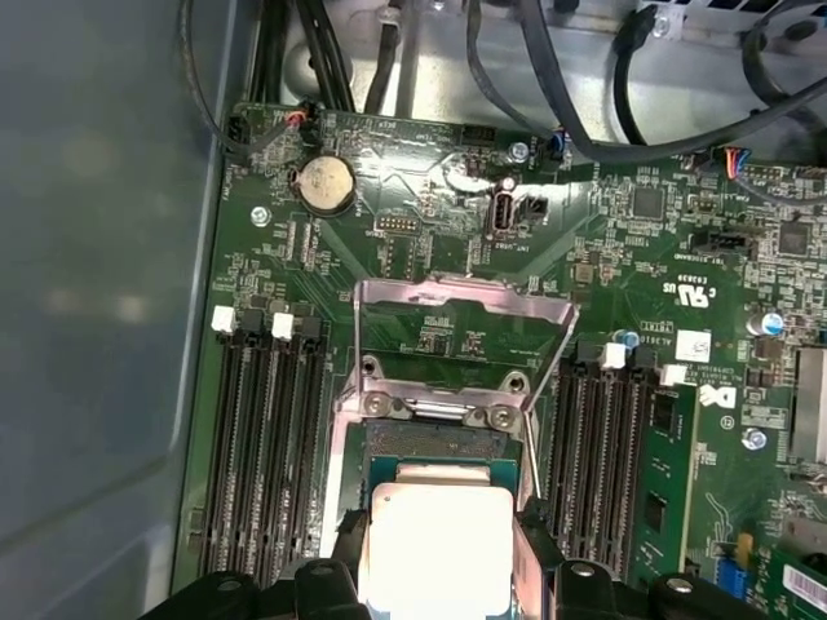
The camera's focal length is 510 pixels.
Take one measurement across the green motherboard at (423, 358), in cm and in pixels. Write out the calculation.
True size ≈ 22.6 cm
Opposite edges: (202, 348), (797, 375)
Apparent size = √((797 - 202)² + (375 - 348)²) = 596 px
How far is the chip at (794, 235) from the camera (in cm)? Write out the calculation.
True size ≈ 1.3 cm
Opposite edges: (794, 221), (794, 253)
Apparent size = 253 - 221 = 32 px
Distance from the camera = focal length · true size / apparent size = 510 · 1.3 / 32 = 20.7 cm
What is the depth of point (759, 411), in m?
0.194
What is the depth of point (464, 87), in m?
0.211
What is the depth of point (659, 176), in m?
0.197
